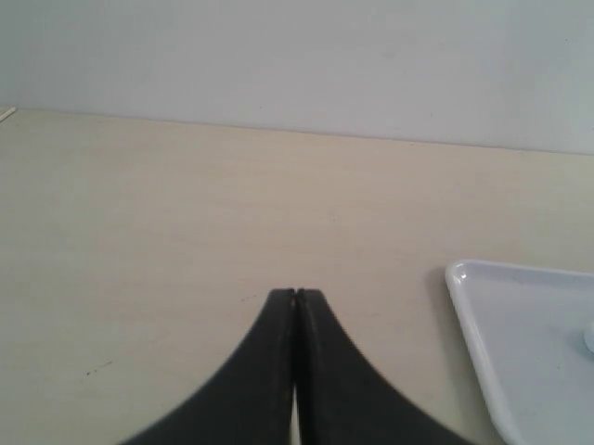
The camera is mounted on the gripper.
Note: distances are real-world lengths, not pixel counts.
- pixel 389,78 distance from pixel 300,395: 23.1 inches
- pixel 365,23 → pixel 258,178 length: 9.6 inches
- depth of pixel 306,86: 25.0 inches
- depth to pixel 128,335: 13.2 inches
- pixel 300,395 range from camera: 3.9 inches
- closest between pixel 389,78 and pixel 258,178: Pixel 258,178
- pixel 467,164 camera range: 24.8 inches
